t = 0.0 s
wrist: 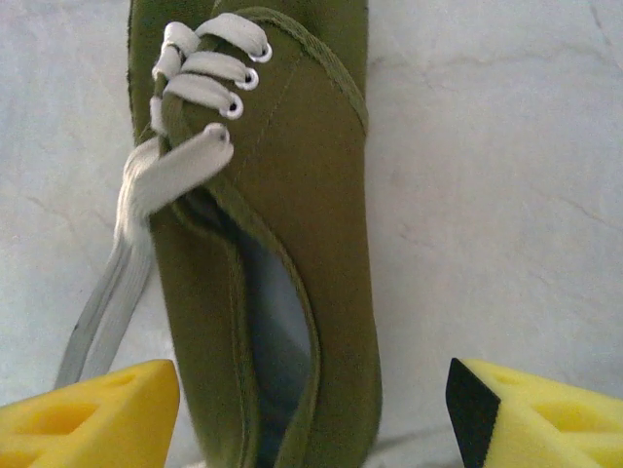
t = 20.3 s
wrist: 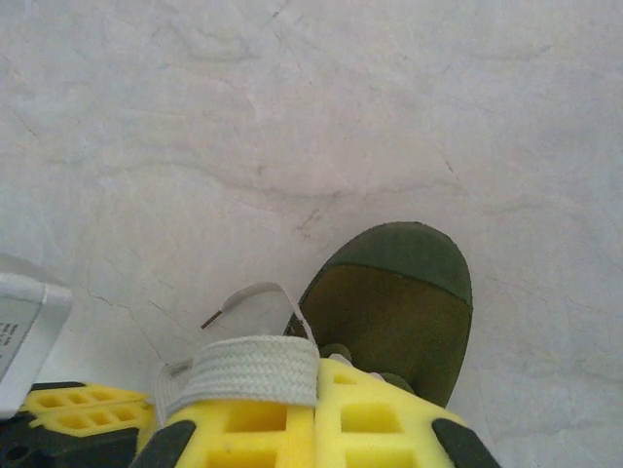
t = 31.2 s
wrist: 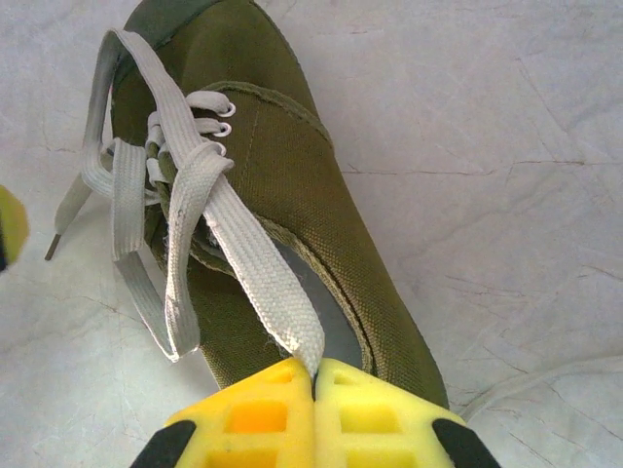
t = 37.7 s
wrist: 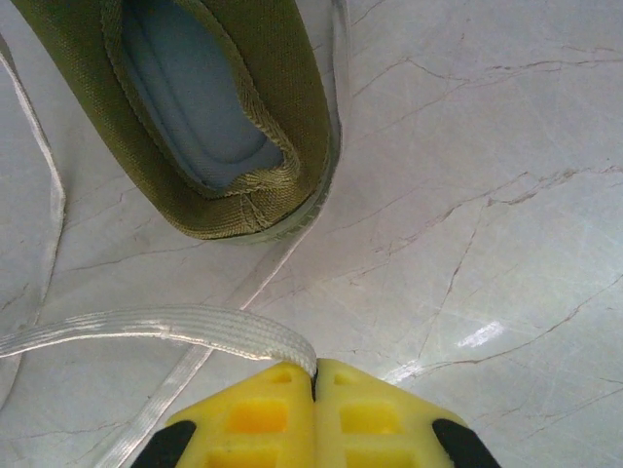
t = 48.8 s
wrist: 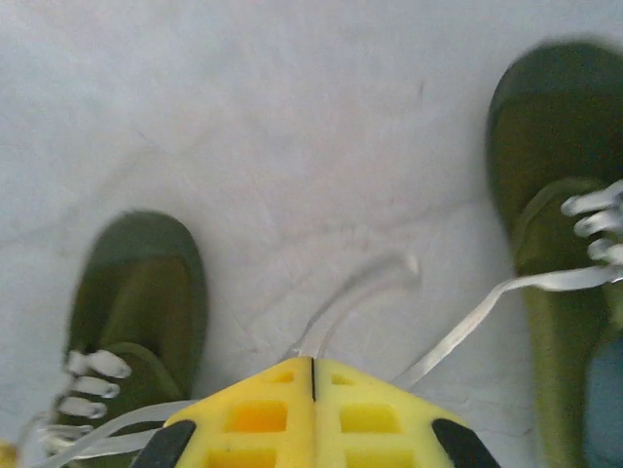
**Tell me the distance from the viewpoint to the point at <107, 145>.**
approximately 33.1 centimeters

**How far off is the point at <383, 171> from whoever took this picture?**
approximately 26.8 centimeters

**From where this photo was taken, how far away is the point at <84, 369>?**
approximately 22.3 centimeters

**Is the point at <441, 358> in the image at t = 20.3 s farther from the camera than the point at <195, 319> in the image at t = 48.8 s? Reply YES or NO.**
NO

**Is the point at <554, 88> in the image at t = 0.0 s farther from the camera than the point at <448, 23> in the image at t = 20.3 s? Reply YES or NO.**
NO

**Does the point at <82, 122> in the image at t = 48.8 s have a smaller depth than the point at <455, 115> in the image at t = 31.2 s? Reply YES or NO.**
NO

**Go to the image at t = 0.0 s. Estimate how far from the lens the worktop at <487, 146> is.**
approximately 15.6 centimeters

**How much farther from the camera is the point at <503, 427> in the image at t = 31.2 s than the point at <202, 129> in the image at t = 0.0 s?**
4.1 centimeters

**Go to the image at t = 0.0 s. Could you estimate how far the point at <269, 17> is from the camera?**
approximately 12.3 centimeters

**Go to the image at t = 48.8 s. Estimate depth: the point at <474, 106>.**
approximately 26.0 centimeters

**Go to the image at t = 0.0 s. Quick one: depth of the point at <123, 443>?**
approximately 6.9 centimeters

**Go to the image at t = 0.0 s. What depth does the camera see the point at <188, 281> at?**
approximately 12.5 centimeters

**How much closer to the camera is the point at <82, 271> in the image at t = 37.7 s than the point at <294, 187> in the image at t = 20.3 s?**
10.7 centimeters

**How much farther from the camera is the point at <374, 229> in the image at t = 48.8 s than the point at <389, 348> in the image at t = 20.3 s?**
5.2 centimeters

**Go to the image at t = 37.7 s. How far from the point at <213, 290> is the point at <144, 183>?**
approximately 6.8 centimeters

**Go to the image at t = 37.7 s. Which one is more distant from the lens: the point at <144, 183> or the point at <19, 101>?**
the point at <19, 101>

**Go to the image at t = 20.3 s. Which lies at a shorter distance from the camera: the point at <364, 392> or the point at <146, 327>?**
the point at <364, 392>

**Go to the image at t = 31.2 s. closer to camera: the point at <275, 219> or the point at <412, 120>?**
the point at <275, 219>

